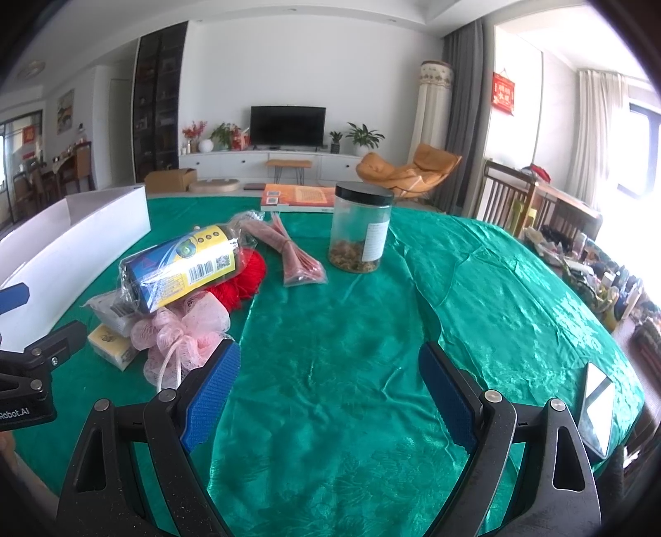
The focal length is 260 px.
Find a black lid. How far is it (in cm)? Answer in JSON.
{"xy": [352, 191], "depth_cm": 31.9}
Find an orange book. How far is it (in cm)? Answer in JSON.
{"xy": [285, 198], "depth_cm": 57.8}
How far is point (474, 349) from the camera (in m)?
0.251
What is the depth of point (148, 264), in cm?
16.8
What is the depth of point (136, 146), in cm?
239.6
